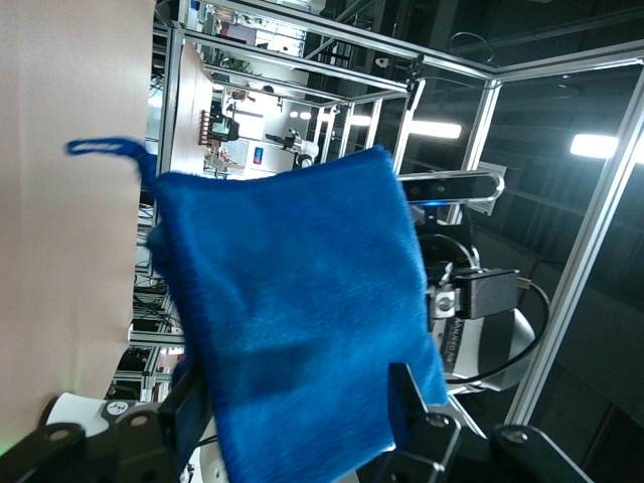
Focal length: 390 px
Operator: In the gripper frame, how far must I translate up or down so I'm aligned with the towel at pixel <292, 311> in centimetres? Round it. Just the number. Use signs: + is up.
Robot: 4
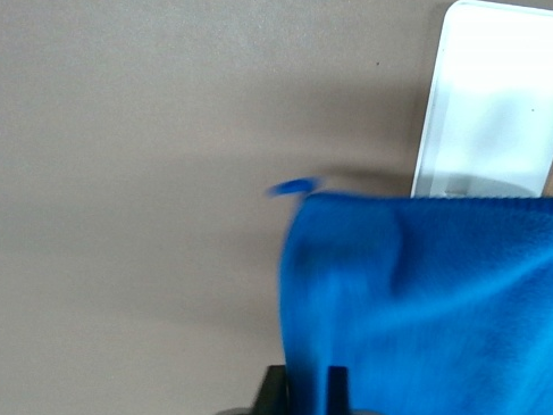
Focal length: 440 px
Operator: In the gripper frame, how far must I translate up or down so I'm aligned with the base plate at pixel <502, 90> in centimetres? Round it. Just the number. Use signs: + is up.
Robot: 15
